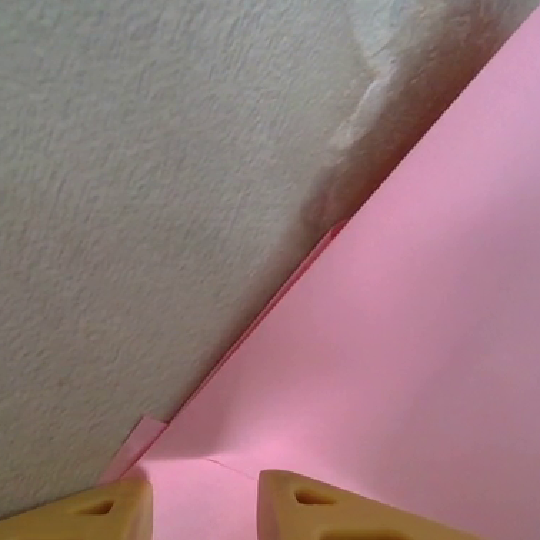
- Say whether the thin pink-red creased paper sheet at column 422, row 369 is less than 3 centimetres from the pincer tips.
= No.
